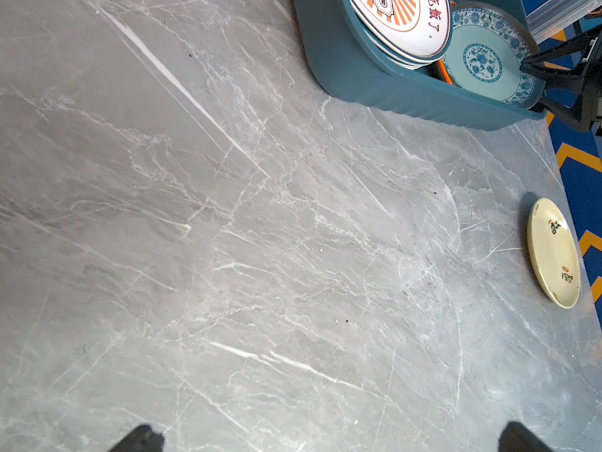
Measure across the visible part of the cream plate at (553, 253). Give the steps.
True span ≈ 15.1 cm
Edge pixels: (535, 203), (571, 307)
Apparent span = √((571 - 535)² + (307 - 203)²) = 110 px
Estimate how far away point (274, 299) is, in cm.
24.1
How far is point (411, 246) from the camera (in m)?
0.343
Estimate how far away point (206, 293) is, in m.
0.215
